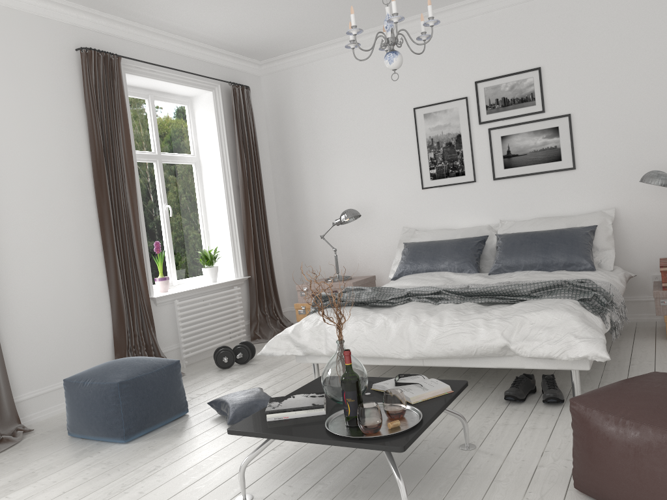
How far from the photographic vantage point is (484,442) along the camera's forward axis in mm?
2779

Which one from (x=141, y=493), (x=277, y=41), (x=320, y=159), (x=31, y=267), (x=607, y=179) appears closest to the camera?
(x=141, y=493)

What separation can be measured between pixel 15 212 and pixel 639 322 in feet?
16.2

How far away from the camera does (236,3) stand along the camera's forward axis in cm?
478

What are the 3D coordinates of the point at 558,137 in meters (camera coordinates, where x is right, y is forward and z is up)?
(1.99, 5.11, 1.00)

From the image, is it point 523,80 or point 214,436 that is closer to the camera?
point 214,436

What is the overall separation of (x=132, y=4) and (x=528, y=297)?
12.2ft

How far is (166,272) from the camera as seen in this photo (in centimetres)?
562

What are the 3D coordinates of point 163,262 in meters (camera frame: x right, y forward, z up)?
(-1.64, 5.60, -0.12)

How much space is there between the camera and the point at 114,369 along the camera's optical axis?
349 cm

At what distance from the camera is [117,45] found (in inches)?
191

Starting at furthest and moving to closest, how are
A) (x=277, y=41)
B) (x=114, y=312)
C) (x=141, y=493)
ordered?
(x=277, y=41), (x=114, y=312), (x=141, y=493)

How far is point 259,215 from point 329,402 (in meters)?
3.77

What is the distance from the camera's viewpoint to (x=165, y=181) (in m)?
5.70

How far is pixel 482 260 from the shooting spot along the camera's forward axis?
5183 millimetres

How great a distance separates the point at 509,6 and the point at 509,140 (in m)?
1.20

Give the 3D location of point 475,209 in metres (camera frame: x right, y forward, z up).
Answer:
(1.36, 5.55, 0.38)

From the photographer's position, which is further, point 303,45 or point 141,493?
point 303,45

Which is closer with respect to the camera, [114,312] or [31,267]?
[31,267]

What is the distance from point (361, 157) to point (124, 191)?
8.13ft

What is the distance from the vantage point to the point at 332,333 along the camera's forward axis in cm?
374

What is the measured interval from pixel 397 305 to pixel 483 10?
3.04 m

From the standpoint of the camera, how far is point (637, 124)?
15.8ft
